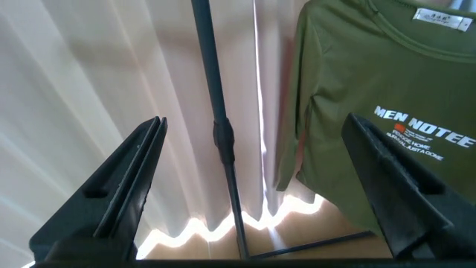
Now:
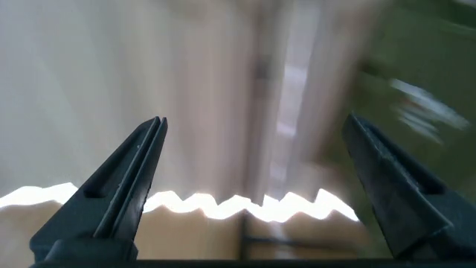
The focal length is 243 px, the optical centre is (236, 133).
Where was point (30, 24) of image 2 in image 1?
out of view
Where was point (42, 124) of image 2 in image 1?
out of view
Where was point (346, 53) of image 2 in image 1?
hidden
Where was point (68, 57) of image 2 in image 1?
out of view
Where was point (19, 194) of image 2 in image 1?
out of view
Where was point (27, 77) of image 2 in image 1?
out of view
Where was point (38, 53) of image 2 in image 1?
out of view
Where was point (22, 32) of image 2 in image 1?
out of view
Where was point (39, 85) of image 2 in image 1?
out of view
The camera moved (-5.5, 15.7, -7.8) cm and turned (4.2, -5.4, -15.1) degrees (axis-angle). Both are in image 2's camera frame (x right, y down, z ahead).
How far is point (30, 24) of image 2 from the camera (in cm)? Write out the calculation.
Same point in image 1: out of view, so can't triangulate
Depth ≈ 61.6 cm
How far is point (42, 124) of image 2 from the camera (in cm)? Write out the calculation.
Same point in image 1: out of view, so can't triangulate
Depth ≈ 83.6 cm
